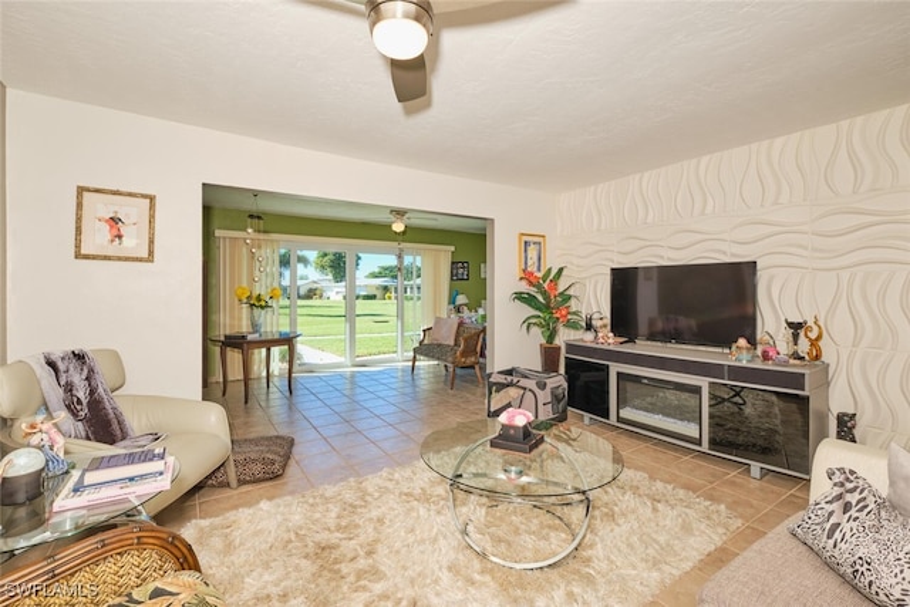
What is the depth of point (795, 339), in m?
2.850
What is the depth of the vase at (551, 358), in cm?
455.5
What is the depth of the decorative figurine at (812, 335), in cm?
281.4
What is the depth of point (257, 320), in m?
4.992
